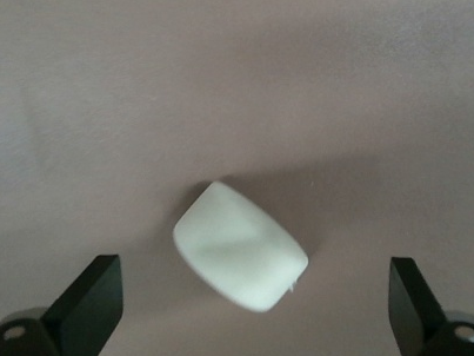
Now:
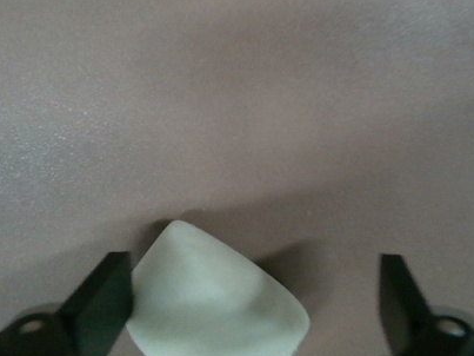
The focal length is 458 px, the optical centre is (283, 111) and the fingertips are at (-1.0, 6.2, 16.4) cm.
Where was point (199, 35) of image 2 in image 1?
[240, 47]
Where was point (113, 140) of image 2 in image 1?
[172, 120]
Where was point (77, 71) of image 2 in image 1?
[149, 67]
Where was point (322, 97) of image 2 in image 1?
[328, 98]
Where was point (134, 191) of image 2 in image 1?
[185, 159]
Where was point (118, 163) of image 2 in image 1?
[174, 137]
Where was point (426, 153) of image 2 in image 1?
[402, 146]
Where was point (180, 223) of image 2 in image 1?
[220, 183]
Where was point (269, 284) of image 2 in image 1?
[280, 234]
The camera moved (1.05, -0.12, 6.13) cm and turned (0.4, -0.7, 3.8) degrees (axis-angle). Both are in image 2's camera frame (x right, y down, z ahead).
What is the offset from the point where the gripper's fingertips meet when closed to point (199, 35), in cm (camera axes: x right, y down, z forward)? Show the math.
Match in image 1: (240, 47)
Lens distortion: small
Without the rotation = (240, 47) rotated by (-0.4, 0.7, -3.8) degrees = (242, 53)
Disparity in x = 242 - 199 = 43 px
Pixels from centre = 242 - 283 = -41 px
Depth = (focal length * move right - pixels from centre * move ahead) / disparity = (458 * 1.05 - (-41) * 6.13) / 43 = (480.9 - (-251.33)) / 43 = 732.23 / 43 = 17.0 cm
Right of the camera = (x - centre x) * depth / focal length = (199 - 283) * 17.0 / 458 = -3.1 cm
Down from the camera = (y - centre y) * depth / focal length = (35 - 111) * 17.0 / 458 = -2.8 cm
From the fingertips = (right, down, depth) - fingertips = (-3.1, -2.8, 17.0) - (-1.0, 6.2, 16.4) = (-2.1, -9.0, 0.6) cm
Between the fingers? no
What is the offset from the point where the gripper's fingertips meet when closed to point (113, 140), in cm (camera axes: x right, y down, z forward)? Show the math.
Match in image 1: (172, 120)
Lens distortion: small
Without the rotation = (172, 120) rotated by (-0.4, 0.7, -3.8) degrees = (179, 130)
Disparity in x = 179 - 113 = 66 px
Pixels from centre = 179 - 283 = -104 px
Depth = (focal length * move right - pixels from centre * move ahead) / disparity = (458 * 1.05 - (-104) * 6.13) / 66 = (480.9 - (-637.52)) / 66 = 1118.42 / 66 = 16.9 cm
Right of the camera = (x - centre x) * depth / focal length = (113 - 283) * 16.9 / 458 = -6.3 cm
Down from the camera = (y - centre y) * depth / focal length = (140 - 111) * 16.9 / 458 = 1.1 cm
From the fingertips = (right, down, depth) - fingertips = (-6.3, 1.1, 16.9) - (-1.0, 6.2, 16.4) = (-5.3, -5.1, 0.5) cm
Between the fingers? no
